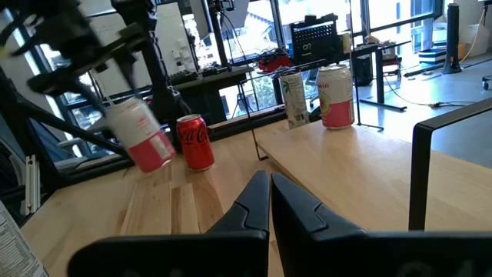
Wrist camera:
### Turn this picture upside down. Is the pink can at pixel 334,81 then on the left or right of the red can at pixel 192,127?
left

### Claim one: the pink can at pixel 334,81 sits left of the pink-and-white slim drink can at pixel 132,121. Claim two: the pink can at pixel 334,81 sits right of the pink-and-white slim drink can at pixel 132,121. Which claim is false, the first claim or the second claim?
the first claim

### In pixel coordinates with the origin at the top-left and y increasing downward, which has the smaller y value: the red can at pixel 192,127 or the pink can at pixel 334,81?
the pink can

